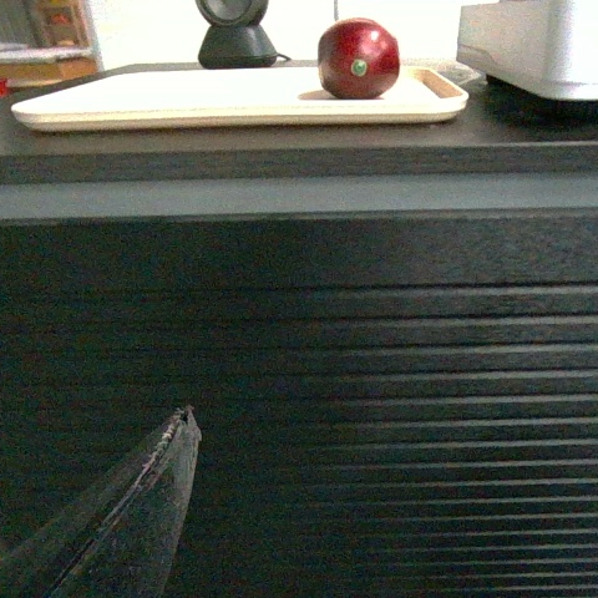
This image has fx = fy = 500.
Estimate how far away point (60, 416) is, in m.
0.360
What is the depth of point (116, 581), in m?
0.072
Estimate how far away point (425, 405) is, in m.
0.350
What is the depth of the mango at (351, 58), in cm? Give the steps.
Real span ≈ 5.7 cm
Endpoints: (318, 58), (399, 58)
Span in the image = 399 − 318 = 81 px
Distance = focal length × real span / span in the image = 500 × 5.7 / 81 = 35.2 cm
